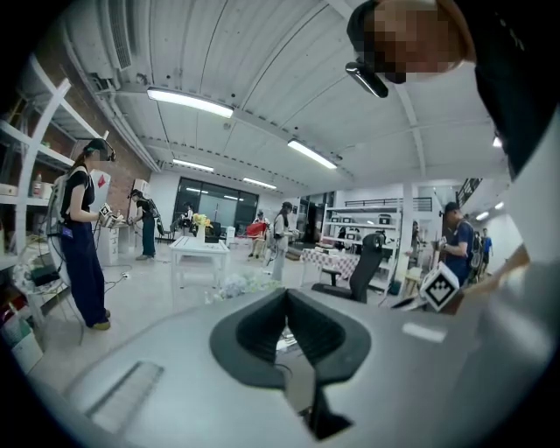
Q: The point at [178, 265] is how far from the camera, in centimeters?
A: 109.9
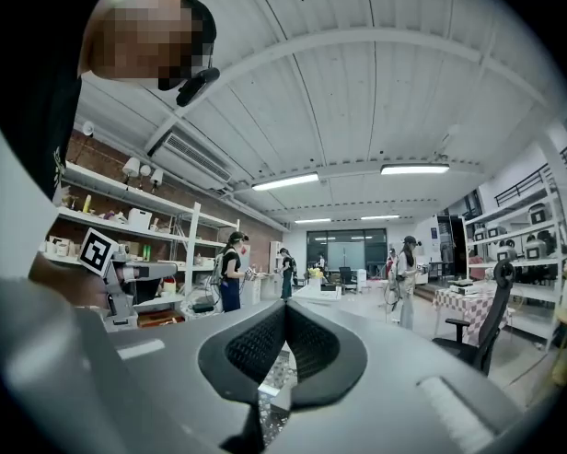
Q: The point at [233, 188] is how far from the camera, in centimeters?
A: 310.4
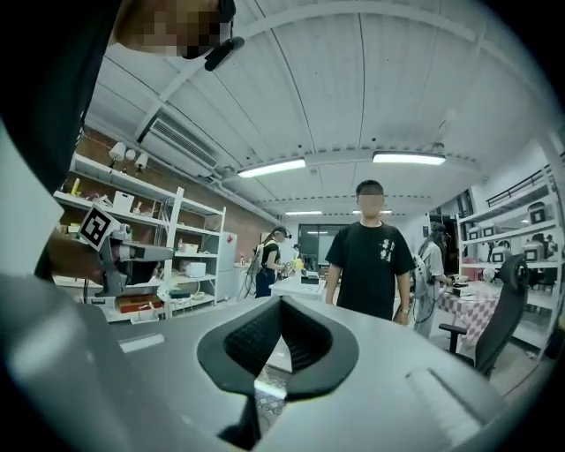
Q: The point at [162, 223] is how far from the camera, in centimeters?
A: 147.1
